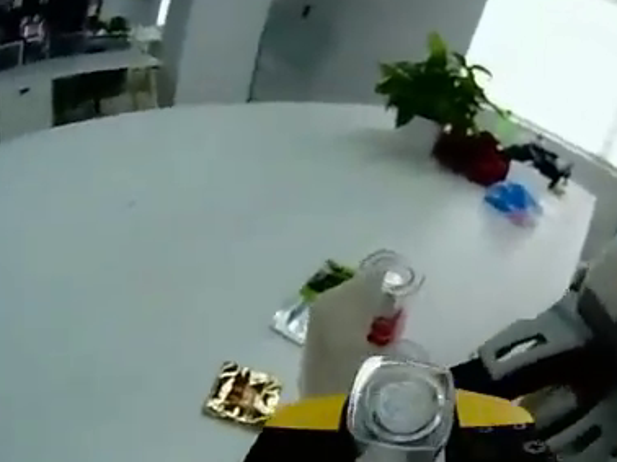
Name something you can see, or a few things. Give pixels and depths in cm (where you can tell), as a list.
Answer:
- gold sachet (239, 392): 29.2 cm
- table (77, 270)

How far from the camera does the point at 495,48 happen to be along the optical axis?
1859mm

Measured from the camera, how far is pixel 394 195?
0.725 metres

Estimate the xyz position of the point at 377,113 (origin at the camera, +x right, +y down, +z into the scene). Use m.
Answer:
(0.302, -0.544, 1.511)

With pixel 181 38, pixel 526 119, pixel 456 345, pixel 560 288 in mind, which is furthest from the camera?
pixel 181 38

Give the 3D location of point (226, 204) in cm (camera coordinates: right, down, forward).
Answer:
(-13.9, -4.4, 56.9)

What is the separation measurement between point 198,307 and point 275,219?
0.220 m

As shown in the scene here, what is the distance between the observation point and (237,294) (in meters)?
0.401

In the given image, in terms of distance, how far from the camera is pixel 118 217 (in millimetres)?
488

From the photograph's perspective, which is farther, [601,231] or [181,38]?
[181,38]

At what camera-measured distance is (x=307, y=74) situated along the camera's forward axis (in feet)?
9.685

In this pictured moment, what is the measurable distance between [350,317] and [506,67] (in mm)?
2390

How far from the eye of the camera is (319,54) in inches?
110.79

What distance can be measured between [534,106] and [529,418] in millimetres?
2377

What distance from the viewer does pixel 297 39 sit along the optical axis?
9.516ft

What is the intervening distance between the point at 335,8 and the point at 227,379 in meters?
3.078

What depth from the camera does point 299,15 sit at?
2.818 meters

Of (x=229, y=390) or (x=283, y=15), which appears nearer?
(x=229, y=390)
